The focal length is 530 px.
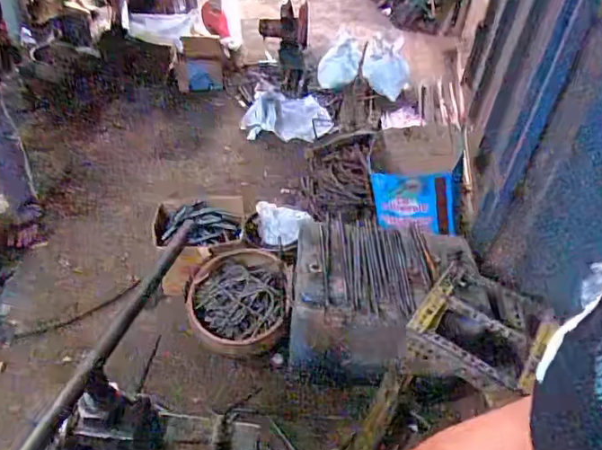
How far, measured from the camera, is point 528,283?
1186mm

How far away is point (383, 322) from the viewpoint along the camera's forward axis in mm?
1370

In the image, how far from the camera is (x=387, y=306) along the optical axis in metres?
1.358

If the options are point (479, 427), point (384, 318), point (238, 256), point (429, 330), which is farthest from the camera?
point (238, 256)

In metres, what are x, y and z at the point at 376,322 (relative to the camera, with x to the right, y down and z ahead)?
(0.195, 0.252, 1.371)

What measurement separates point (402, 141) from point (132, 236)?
3.649 ft

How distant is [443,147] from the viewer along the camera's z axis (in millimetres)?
2173

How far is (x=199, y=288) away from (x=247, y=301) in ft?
0.510

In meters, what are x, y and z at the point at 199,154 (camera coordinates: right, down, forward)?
(-0.452, -0.314, 2.327)

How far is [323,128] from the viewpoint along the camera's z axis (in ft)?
9.018

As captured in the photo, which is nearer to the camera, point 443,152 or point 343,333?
point 343,333

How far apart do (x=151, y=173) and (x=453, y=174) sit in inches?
53.57

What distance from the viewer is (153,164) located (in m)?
2.407

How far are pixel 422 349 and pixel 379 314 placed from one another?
0.334m

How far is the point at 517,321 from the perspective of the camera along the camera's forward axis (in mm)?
1108

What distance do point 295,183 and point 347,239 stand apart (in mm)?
841

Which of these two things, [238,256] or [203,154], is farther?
[203,154]

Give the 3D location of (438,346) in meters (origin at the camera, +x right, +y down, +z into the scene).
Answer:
(0.263, 0.232, 1.022)

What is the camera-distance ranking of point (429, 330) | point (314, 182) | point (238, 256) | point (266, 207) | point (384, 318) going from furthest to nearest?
point (314, 182) → point (266, 207) → point (238, 256) → point (384, 318) → point (429, 330)

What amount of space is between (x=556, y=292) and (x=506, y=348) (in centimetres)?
20.4

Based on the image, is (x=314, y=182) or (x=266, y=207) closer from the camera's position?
(x=266, y=207)

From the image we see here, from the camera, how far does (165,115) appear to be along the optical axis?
8.081 ft

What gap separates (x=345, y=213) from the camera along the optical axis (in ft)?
6.758
